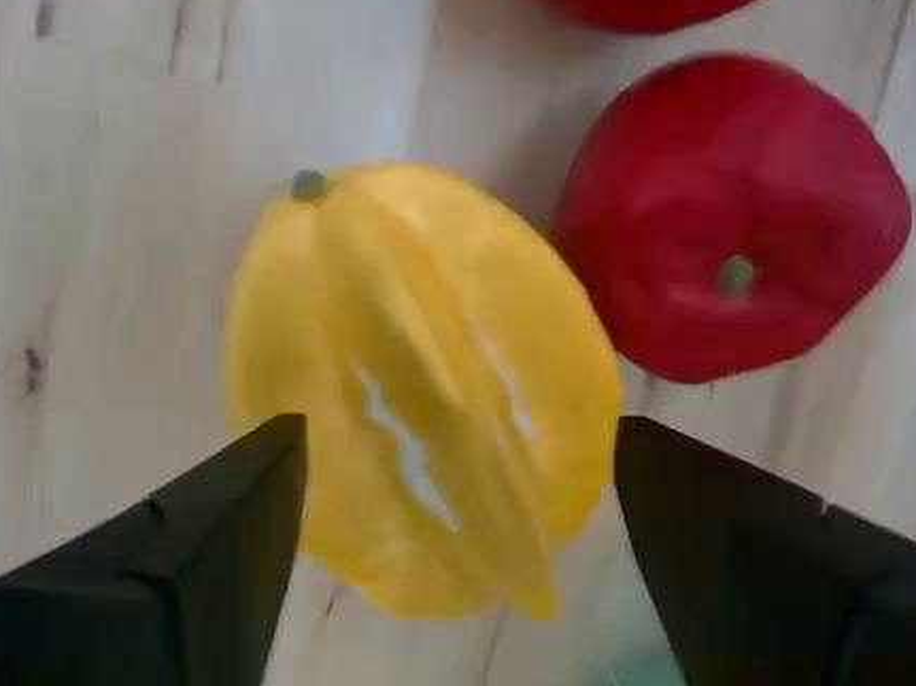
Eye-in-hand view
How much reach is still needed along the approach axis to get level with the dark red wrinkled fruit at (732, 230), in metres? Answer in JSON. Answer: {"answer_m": 0.028}
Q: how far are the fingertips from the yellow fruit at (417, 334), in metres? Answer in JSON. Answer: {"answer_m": 0.019}
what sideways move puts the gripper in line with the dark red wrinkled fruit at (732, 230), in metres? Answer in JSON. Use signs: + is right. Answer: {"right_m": 0.050}
